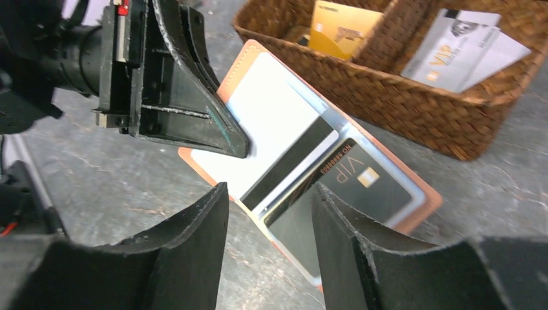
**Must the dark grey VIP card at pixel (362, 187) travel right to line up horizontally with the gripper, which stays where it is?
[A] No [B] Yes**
[A]

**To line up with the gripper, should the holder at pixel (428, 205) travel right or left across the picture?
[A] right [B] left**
[B]

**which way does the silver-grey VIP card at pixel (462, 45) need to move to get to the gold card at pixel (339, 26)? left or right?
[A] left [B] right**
[A]

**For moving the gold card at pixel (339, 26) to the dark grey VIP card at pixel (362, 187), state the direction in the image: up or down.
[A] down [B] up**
[A]

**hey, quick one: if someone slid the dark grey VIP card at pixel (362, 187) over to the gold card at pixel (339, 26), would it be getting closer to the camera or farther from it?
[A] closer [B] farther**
[B]

